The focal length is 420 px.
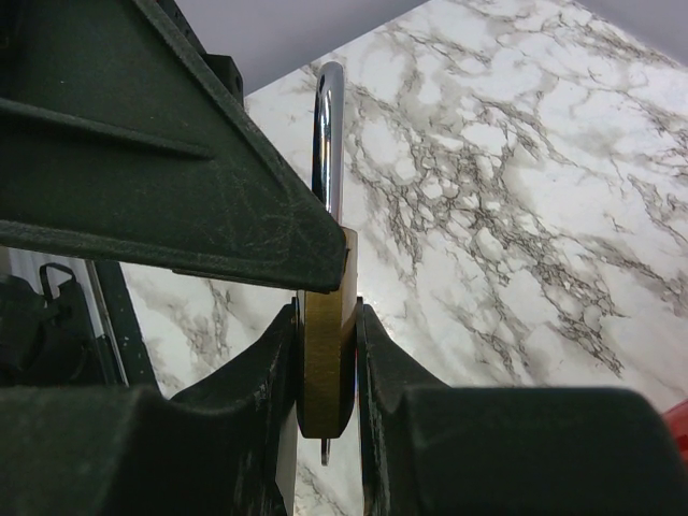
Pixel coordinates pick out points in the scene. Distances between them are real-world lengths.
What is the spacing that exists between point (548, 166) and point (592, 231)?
9.1 centimetres

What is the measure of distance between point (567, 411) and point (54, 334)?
48.9cm

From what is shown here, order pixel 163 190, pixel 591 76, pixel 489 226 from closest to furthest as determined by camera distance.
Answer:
1. pixel 163 190
2. pixel 489 226
3. pixel 591 76

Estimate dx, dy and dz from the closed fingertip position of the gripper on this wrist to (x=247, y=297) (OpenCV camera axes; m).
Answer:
(-0.101, 0.020, 0.307)

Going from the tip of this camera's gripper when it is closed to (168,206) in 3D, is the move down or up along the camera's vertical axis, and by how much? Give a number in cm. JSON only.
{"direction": "up", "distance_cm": 3.0}

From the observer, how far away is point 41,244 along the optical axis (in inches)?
2.86

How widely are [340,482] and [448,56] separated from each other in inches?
21.09

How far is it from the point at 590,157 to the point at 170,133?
1.637 feet

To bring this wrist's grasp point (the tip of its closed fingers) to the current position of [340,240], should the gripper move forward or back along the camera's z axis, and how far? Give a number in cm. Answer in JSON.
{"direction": "back", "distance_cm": 6.4}

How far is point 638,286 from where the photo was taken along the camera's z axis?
393mm

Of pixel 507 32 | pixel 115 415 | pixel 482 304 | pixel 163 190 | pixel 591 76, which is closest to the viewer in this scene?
pixel 115 415

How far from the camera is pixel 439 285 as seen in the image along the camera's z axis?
0.43m

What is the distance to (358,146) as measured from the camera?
1.726 feet

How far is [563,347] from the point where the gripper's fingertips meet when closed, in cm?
31.3

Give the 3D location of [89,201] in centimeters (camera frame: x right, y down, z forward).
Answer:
(-4.7, -1.1, 7.7)

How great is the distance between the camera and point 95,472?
34 millimetres

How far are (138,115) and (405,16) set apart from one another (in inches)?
25.80

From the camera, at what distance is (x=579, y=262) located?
16.27 inches

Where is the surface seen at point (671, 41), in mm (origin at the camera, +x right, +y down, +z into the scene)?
(398, -268, 512)

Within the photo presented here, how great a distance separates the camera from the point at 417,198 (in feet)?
1.57

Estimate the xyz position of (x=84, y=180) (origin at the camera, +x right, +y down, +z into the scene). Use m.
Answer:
(-0.048, -0.015, 0.077)

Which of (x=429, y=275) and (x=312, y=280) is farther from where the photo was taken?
(x=429, y=275)

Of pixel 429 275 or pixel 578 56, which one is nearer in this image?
pixel 429 275

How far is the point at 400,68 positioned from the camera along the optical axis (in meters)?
0.58

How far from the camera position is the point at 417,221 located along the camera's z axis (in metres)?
0.46

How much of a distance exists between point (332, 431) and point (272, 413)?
22 mm

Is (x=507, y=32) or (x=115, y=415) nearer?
(x=115, y=415)
